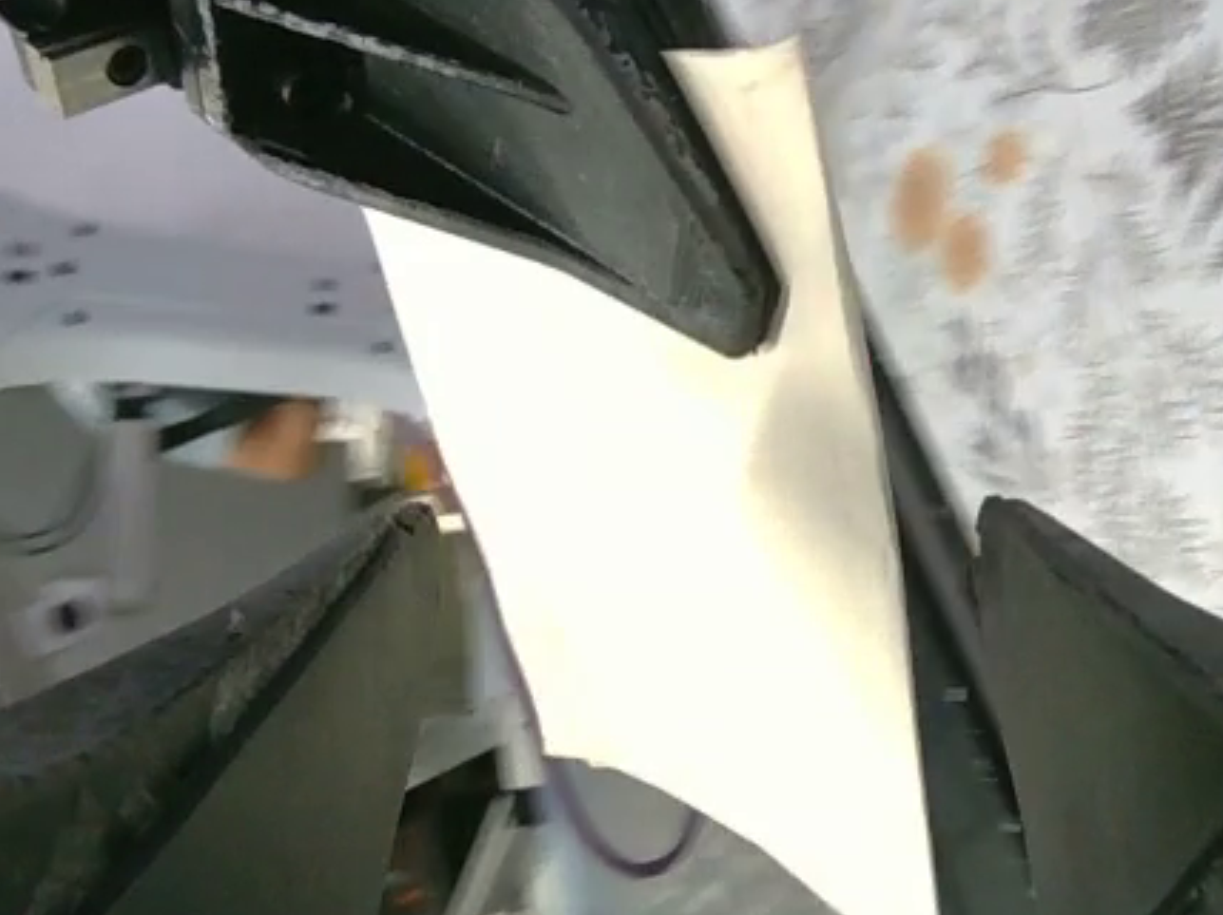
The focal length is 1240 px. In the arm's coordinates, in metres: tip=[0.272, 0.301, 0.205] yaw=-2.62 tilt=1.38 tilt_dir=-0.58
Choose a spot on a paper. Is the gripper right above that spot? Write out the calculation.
Paper: at (662, 466)
Spot straight below the gripper: (822, 521)
Error right in the picture: about -0.025 m
Error up in the picture: about 0.009 m
Picture right, in the arm's axes = (cos(yaw), sin(yaw)) = (cos(-2.62), sin(-2.62)) = (-0.867, -0.498)
Picture up, in the arm's axes = (-sin(yaw), cos(yaw)) = (0.498, -0.867)
Move = error right * picture right + error up * picture up = -0.025 * (-0.867, -0.498) + 0.009 * (0.498, -0.867) = (0.026, 0.005) m
Target = tip + move = (0.272, 0.301) + (0.026, 0.005) = (0.298, 0.306) m
Distance to move = sqrt(0.026^2 + 0.005^2) = 0.026 m
Lined up (within 0.02 m)? 0.026 >= 0.02, so no
